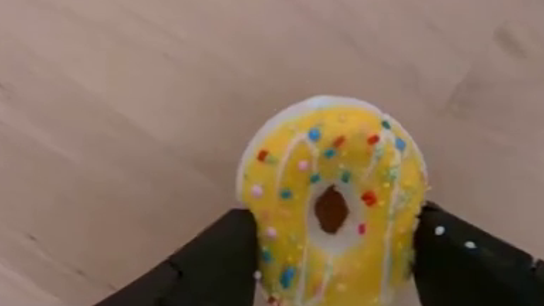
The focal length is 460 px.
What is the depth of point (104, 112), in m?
0.10
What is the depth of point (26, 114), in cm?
10.3
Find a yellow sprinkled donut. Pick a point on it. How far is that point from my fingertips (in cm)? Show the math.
Where the fingertips would meet: at (335, 219), depth ≈ 10.9 cm
Yellow sprinkled donut: at (330, 208), depth ≈ 9.7 cm
Ahead = object depth − fingertip depth = 9.7 − 10.9 = -1.2 cm
Right of the fingertips ≈ -0.2 cm
Down from the fingertips ≈ -0.4 cm
Distance = √(ahead² + right² + down²) = √((-1.2)² + (-0.2)² + (-0.4)²) = 1.3 cm
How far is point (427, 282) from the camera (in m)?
0.09
